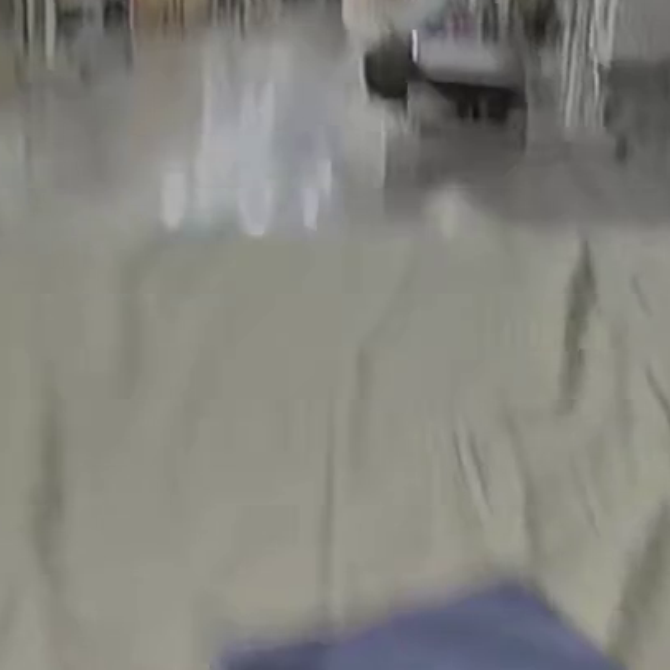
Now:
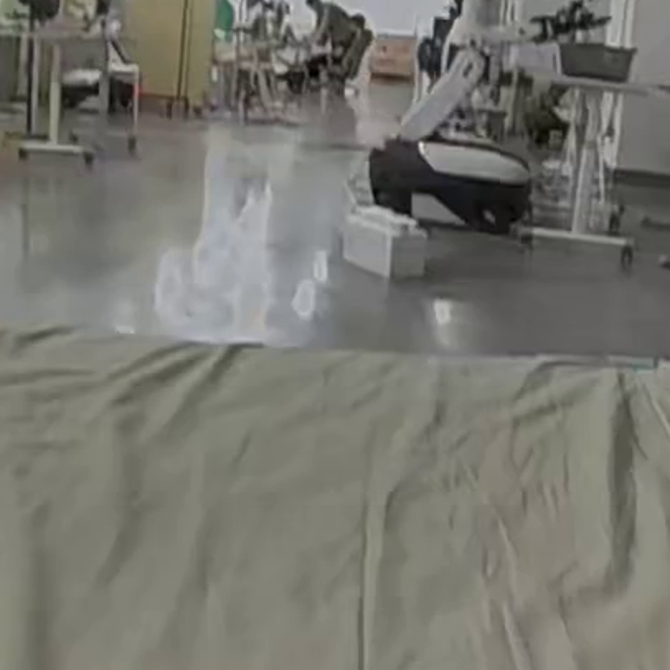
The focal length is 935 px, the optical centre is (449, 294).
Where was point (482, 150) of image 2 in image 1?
[475, 45]
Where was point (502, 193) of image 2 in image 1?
[495, 88]
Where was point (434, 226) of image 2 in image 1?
[430, 126]
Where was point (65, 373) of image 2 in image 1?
[68, 257]
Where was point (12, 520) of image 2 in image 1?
[25, 376]
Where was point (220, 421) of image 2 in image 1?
[212, 288]
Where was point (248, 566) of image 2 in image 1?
[234, 402]
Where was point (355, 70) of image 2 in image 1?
out of view
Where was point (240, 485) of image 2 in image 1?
[228, 338]
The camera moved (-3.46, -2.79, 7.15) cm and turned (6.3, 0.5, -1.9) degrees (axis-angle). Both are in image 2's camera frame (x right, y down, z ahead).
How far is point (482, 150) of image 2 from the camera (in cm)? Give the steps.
Match in image 1: (475, 45)
Lens distortion: small
Corrected for the turn = (475, 45) rotated by (-6.3, -0.5, 1.9) degrees = (473, 153)
Disparity in x = 473 - 482 = -9 px, too small to triangulate
Estimated depth: about 405.4 cm
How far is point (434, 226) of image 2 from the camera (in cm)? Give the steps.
Match in image 1: (430, 126)
Lens distortion: small
Corrected for the turn = (430, 126) rotated by (-6.3, -0.5, 1.9) degrees = (426, 230)
Disparity in x = 426 - 434 = -8 px, too small to triangulate
Estimated depth: about 404.4 cm
